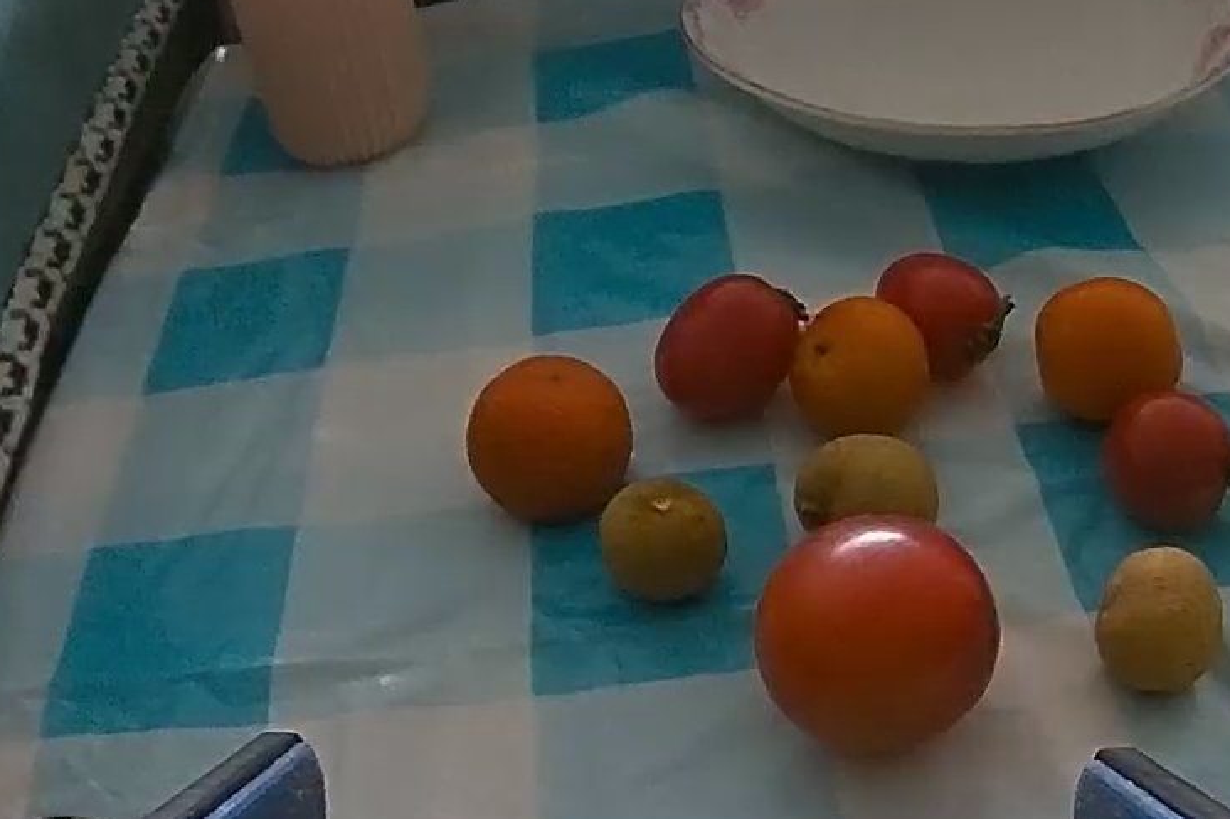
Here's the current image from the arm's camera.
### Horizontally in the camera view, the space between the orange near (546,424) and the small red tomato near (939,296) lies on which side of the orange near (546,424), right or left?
right

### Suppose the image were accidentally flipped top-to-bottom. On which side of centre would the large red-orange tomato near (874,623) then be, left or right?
right

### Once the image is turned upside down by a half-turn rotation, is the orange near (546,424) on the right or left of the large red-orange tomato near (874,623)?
right

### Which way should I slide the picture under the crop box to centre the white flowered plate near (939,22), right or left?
left

